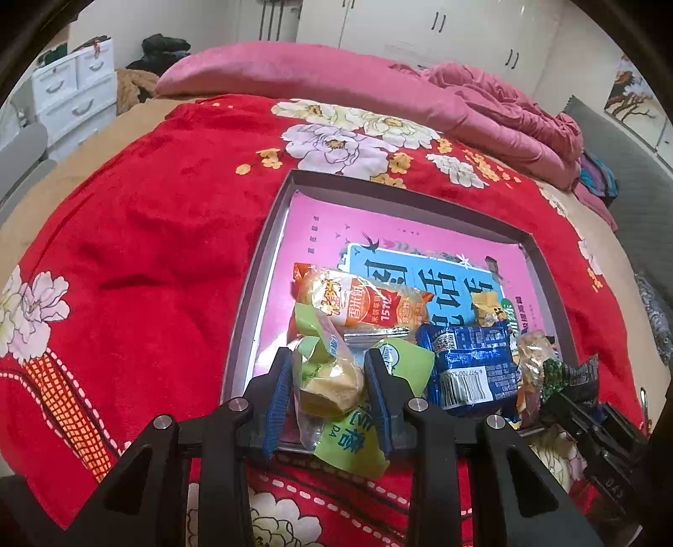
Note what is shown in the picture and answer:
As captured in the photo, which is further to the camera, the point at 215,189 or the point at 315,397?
the point at 215,189

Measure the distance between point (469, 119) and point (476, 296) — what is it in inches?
21.63

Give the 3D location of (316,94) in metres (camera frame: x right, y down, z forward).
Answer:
(-0.030, -0.399, 0.425)

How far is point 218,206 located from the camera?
22.0cm

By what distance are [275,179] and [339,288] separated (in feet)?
0.531

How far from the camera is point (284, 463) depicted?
124mm

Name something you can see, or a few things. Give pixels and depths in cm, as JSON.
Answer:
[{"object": "green snack packet", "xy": [332, 378], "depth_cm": 10.3}, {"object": "pink quilt", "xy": [336, 83], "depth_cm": 42.0}, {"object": "orange packet", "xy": [361, 303], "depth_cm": 16.6}, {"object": "blue packet", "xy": [470, 366], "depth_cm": 12.5}, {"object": "red blanket", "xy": [147, 235], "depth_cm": 18.8}, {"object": "shallow grey tray", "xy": [253, 278], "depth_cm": 16.3}]

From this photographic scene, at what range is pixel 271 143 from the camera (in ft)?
0.979

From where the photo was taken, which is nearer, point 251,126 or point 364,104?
point 251,126

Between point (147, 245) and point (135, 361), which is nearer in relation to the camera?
point (135, 361)

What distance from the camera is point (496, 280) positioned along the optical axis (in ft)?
0.778

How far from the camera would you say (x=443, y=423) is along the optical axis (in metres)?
0.066

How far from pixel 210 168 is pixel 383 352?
0.879ft

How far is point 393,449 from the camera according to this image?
6.3 centimetres

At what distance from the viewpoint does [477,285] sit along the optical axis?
0.747ft

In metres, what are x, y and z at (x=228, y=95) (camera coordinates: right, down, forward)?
(-0.212, -0.396, 0.394)

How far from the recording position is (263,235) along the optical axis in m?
0.179
